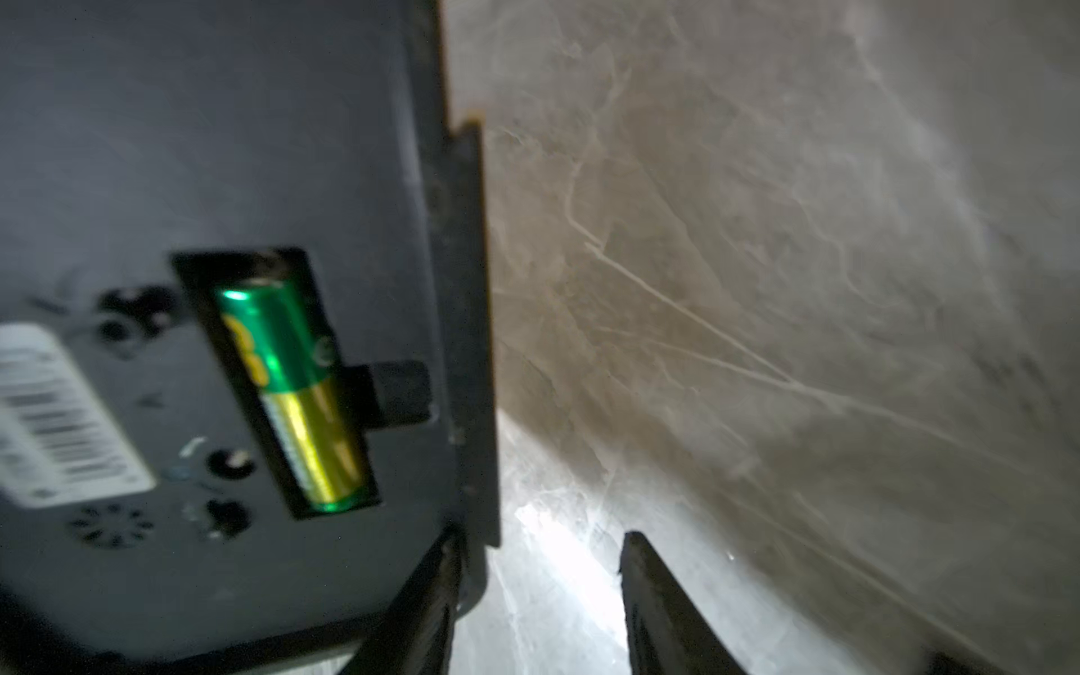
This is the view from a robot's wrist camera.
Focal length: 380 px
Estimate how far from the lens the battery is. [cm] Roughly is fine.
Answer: roughly 6 centimeters
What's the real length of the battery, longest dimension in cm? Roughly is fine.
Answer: roughly 4 centimeters
